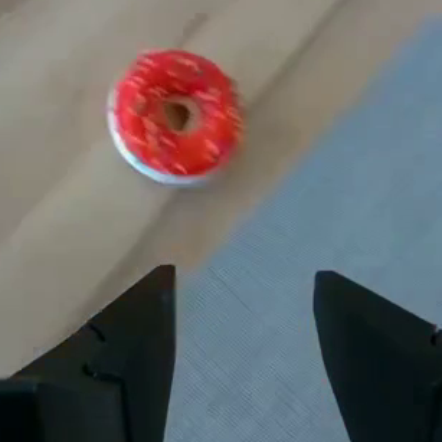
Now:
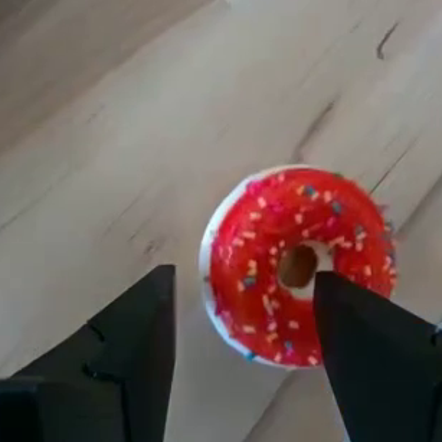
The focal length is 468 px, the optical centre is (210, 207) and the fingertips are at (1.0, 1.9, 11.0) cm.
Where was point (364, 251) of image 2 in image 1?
[218, 102]
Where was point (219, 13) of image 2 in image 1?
out of view
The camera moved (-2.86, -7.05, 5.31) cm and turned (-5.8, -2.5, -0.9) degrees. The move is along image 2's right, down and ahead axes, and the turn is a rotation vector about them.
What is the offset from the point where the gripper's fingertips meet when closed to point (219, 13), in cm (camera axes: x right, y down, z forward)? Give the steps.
In image 1: out of view, so can't triangulate
Depth by eye ≈ 12.5 cm
Right of the camera = (x - centre x) * depth / focal length = (219 - 210) * 12.5 / 468 = 0.2 cm
Down from the camera = (y - centre y) * depth / focal length = (13 - 207) * 12.5 / 468 = -5.2 cm
Offset = (right, down, depth) - fingertips = (0.2, -5.2, 12.5) - (1.0, 1.9, 11.0) = (-0.8, -7.1, 1.5) cm
If I closed now, would that point be between the fingertips? no
